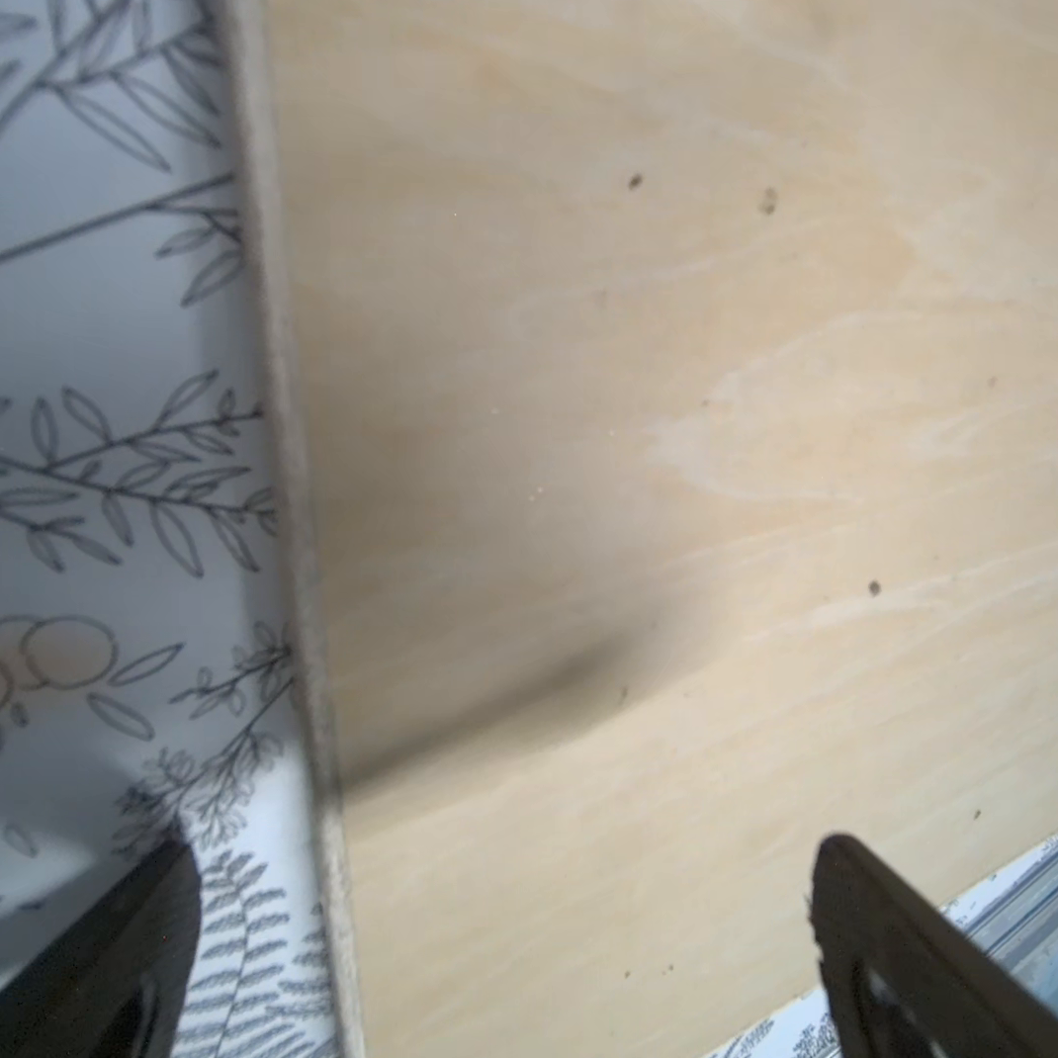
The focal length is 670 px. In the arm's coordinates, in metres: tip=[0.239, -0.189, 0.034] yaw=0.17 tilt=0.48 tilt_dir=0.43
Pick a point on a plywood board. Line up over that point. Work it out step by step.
Plywood board: at (854, 374)
Spot straight below the gripper: (454, 786)
Error right in the image ≈ 0.069 m
Error up in the image ≈ 0.058 m
Image right, in the arm's axes = (cos(yaw), sin(yaw)) = (cos(0.17), sin(0.17)) = (0.986, 0.169)
Image up, in the arm's axes = (-sin(yaw), cos(yaw)) = (-0.169, 0.986)
Move = error right × image right + error up × image up = 0.069 × (0.986, 0.169) + 0.058 × (-0.169, 0.986) = (0.058, 0.069) m
Goal = tip + move = (0.239, -0.189) + (0.058, 0.069) = (0.297, -0.120) m
Length of the move = √(0.058² + 0.069²) = 0.090 m
Lined up already (within 0.02 m)? 0.090 ≥ 0.02, so no
